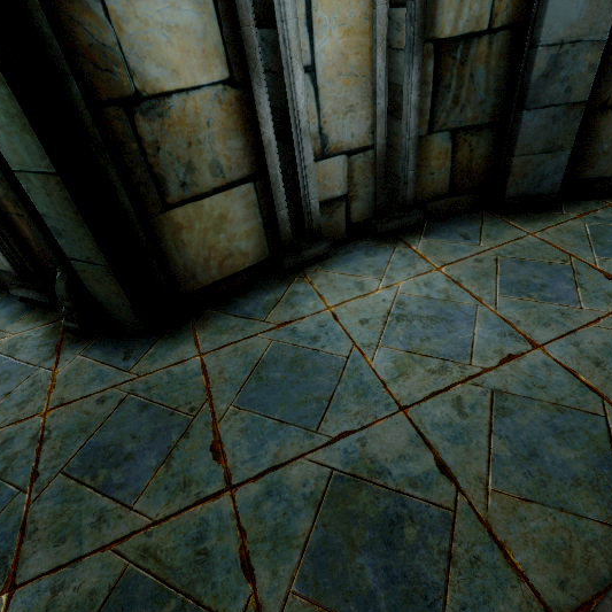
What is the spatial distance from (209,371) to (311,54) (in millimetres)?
2116

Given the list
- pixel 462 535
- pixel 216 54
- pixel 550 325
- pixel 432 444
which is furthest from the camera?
pixel 550 325

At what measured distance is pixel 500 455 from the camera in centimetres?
172

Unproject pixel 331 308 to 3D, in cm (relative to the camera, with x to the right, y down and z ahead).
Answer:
(19, 1, 265)

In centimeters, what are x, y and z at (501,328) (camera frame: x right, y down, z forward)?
(123, 14, 230)

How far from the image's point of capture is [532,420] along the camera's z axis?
1.83 meters

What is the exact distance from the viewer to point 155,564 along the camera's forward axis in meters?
1.58

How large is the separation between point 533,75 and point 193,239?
8.93 feet

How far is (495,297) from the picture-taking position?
8.26 ft

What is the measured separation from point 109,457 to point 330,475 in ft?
3.83

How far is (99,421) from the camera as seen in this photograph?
2168mm

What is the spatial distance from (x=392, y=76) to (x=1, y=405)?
3.51m

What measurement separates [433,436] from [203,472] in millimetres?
1149

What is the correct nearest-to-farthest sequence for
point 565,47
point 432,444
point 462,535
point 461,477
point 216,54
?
1. point 462,535
2. point 461,477
3. point 432,444
4. point 216,54
5. point 565,47

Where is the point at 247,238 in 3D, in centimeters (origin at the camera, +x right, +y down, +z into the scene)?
(-44, -51, 275)

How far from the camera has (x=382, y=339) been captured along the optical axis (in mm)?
2363

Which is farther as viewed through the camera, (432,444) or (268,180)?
(268,180)

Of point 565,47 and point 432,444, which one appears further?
point 565,47

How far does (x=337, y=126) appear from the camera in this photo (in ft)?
8.62

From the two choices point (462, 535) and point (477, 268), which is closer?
point (462, 535)

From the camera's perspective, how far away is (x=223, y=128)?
226 cm

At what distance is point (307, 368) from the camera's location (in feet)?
7.43

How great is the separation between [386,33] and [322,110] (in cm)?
63
